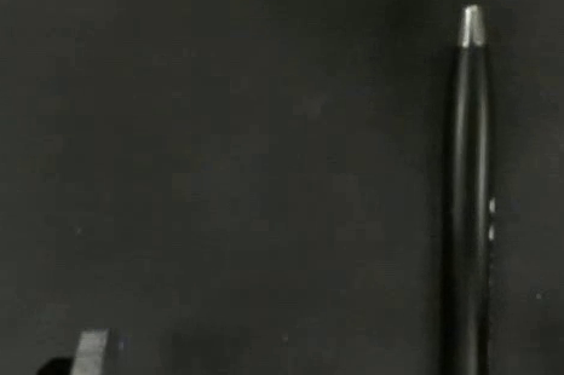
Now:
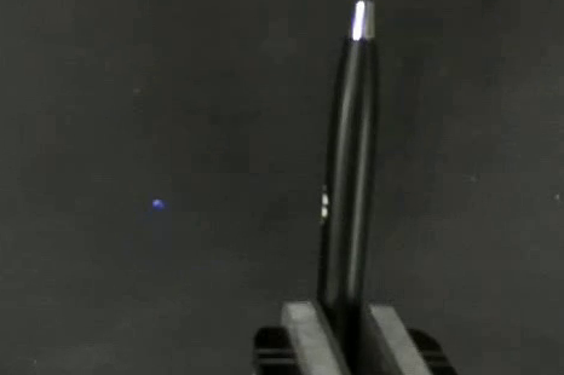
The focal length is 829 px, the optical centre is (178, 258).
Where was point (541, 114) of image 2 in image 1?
[510, 213]
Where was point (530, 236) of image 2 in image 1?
[518, 340]
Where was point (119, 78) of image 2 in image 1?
[60, 220]
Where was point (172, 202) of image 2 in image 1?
[132, 342]
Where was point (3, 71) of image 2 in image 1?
out of view
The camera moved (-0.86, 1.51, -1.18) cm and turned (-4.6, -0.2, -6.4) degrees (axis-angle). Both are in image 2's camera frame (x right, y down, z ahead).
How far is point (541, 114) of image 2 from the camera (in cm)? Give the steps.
Same point in image 1: (510, 213)
Lens distortion: small
Without the rotation = (510, 213) rotated by (4.6, 0.2, 6.4) degrees = (522, 184)
Parallax in y = 184 − 114 = 70 px
Pixels from centre = 184 − 258 = -74 px
Depth = (focal length × move down − pixels from centre × move ahead) / parallax = (829 × 1.51 − (-74) × (-1.18)) / 70 = (1251.79 − 87.32) / 70 = 1164.47 / 70 = 16.6 cm
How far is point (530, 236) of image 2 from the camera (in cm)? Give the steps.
Same point in image 1: (518, 340)
Lens distortion: small
Without the rotation = (518, 340) rotated by (4.6, 0.2, 6.4) degrees = (512, 311)
Parallax in y = 311 − 236 = 75 px
Pixels from centre = 311 − 258 = 53 px
Depth = (focal length × move down − pixels from centre × move ahead) / parallax = (829 × 1.51 − 53 × (-1.18)) / 75 = (1251.79 − (-62.54)) / 75 = 1314.33 / 75 = 17.5 cm
